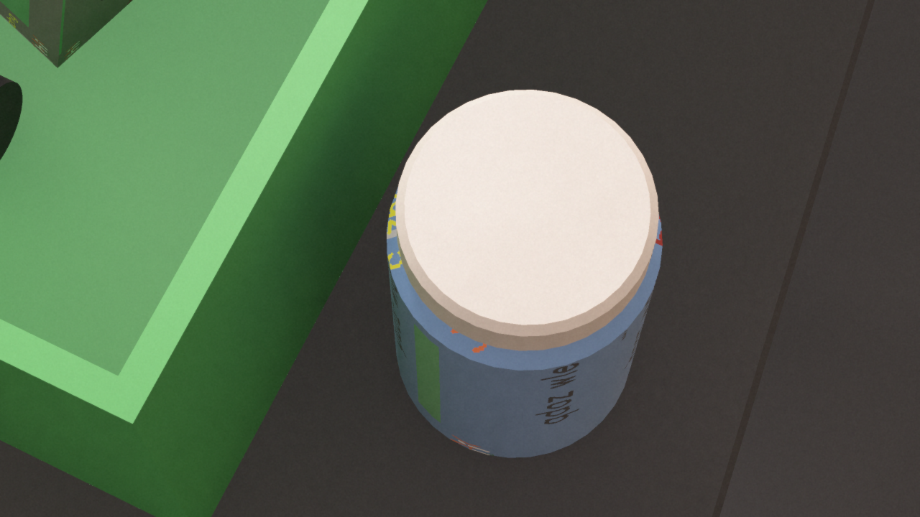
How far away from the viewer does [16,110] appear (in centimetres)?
55.6

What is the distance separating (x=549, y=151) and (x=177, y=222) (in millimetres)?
146

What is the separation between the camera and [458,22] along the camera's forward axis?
0.567 m

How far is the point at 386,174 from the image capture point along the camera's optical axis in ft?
1.853

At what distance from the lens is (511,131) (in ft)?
1.513

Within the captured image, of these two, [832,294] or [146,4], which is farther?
[832,294]

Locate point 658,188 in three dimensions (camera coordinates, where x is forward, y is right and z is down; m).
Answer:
(0.574, 0.055, -0.020)

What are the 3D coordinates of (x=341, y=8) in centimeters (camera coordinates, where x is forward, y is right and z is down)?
(45.9, -2.6, -5.6)

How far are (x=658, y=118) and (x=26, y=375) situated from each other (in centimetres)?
21.7

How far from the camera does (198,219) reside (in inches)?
22.35

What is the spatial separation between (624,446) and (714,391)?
0.095 ft

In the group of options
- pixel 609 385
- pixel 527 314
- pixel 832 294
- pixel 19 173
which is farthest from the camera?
pixel 832 294

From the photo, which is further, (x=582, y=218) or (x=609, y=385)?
(x=609, y=385)

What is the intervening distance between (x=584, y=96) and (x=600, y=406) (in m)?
0.102

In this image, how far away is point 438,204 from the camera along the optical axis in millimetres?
455

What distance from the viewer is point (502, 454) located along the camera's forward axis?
0.540 meters

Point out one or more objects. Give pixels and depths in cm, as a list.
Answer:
- jar (521,270): 45.0 cm

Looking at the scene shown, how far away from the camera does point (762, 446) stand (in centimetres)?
127.0
